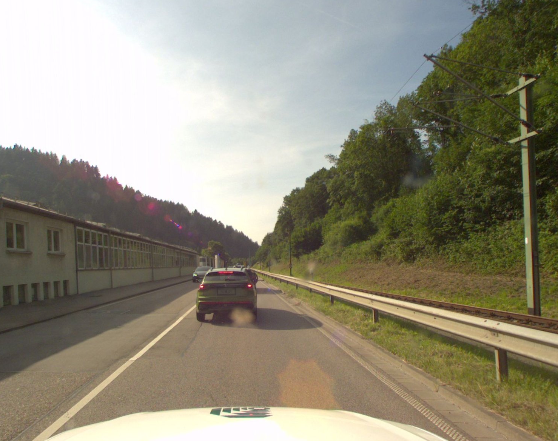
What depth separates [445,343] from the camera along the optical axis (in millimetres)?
6416

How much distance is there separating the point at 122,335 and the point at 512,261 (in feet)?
70.2

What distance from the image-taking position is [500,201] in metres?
25.7

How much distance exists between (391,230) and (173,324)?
108ft

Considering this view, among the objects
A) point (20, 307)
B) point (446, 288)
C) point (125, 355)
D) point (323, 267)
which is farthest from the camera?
point (323, 267)

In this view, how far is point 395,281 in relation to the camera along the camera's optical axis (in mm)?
28627

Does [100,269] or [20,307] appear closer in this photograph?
[20,307]

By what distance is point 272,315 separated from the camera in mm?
10916

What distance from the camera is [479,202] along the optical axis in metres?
26.1

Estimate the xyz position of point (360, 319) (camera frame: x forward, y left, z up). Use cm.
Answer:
(891, -191, -237)

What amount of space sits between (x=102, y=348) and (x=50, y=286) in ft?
41.3

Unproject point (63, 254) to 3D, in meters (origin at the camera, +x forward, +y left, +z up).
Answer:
(17.67, 11.18, -1.69)

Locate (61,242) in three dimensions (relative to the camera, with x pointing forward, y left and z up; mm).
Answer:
(17773, 11333, -1098)

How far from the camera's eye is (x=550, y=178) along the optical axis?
27272mm

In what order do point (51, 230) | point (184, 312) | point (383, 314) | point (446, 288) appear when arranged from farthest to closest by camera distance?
point (446, 288) → point (51, 230) → point (184, 312) → point (383, 314)

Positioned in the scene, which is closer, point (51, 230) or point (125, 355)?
point (125, 355)

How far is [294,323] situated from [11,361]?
6.33 m

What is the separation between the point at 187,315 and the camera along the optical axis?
1096 centimetres

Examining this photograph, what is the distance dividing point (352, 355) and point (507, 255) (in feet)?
65.7

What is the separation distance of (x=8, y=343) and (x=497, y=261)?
2412 cm

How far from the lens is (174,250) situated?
48.7 metres

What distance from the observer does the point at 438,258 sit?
28.6 metres

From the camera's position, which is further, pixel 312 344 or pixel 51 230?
pixel 51 230
